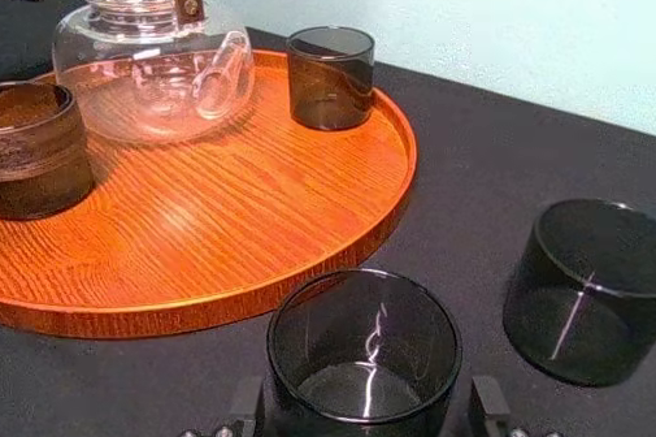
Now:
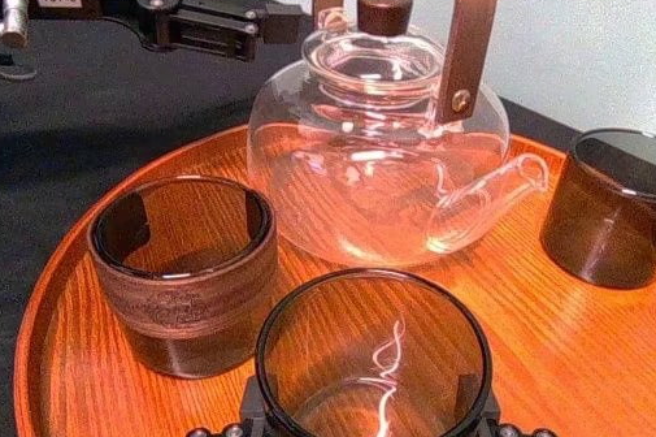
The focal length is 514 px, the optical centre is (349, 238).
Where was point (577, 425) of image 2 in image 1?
[302, 198]
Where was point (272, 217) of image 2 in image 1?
[72, 96]
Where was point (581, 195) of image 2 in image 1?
[298, 72]
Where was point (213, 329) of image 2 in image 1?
[43, 170]
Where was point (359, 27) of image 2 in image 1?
out of view
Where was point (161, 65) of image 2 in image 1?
out of view
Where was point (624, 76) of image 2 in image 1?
[352, 1]
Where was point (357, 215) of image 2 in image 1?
[142, 99]
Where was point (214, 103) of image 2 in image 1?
[30, 63]
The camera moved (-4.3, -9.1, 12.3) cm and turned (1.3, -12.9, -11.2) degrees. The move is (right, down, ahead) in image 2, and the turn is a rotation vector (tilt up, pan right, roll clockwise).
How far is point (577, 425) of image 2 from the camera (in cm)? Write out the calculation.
Match in image 1: (302, 198)
Lens distortion: small
Without the rotation = (302, 198) rotated by (-1.3, 12.9, 11.2) degrees = (425, 212)
Parallax in y = 212 − 425 = -213 px
Pixels from centre = 212 − 238 = -26 px
Depth = (focal length × move down − pixels from centre × move ahead) ÷ parallax = (514 × (-9.1) − (-26) × 12.3) ÷ (-213) = (-4677.4 − (-319.8)) ÷ (-213) = -4357.6 ÷ (-213) = 20.5 cm
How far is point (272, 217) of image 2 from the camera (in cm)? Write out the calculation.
Match in image 1: (72, 96)
Lens distortion: small
Without the rotation = (72, 96) rotated by (-1.3, 12.9, 11.2) degrees = (236, 84)
Parallax in y = 84 − 217 = -133 px
Pixels from centre = 84 − 238 = -154 px
Depth = (focal length × move down − pixels from centre × move ahead) ÷ parallax = (514 × (-9.1) − (-154) × 12.3) ÷ (-133) = (-4677.4 − (-1894.2)) ÷ (-133) = -2783.2 ÷ (-133) = 20.9 cm
